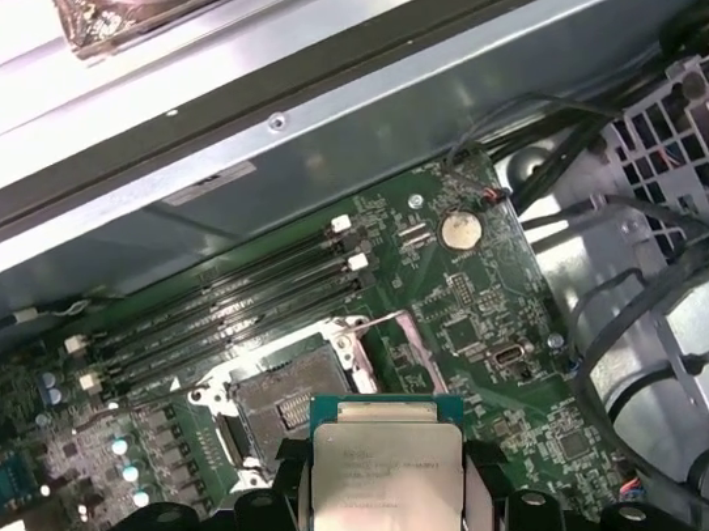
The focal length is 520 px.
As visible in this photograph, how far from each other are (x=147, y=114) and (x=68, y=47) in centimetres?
6.4

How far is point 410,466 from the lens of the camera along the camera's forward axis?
14.3cm

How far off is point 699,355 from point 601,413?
0.090 m

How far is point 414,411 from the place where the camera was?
14.9 centimetres

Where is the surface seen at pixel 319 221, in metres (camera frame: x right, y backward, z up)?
(-0.018, -0.273, 0.023)

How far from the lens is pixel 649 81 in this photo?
9.46 inches

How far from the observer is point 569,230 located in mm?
280

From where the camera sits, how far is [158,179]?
4.90 inches

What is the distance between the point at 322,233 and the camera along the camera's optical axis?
0.879 feet

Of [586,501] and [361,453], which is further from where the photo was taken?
[586,501]

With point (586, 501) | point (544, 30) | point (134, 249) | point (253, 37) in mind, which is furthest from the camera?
point (253, 37)

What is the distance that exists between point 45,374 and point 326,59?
0.239 m

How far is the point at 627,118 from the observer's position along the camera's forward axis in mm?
247

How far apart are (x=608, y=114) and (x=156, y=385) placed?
0.270m

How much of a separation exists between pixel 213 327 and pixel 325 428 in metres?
0.146

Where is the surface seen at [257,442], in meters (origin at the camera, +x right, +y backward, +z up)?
(-0.050, -0.268, -0.092)

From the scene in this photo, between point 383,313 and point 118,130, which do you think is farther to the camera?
point 118,130

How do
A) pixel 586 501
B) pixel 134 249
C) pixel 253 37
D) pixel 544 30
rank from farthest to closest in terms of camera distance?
pixel 253 37, pixel 586 501, pixel 134 249, pixel 544 30

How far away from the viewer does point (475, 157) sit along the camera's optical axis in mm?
271

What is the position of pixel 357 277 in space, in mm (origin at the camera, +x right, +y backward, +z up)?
(2, -262, -6)

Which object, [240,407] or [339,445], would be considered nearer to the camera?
[339,445]

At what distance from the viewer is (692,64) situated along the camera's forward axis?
194mm

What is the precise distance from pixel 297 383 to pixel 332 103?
0.178 m
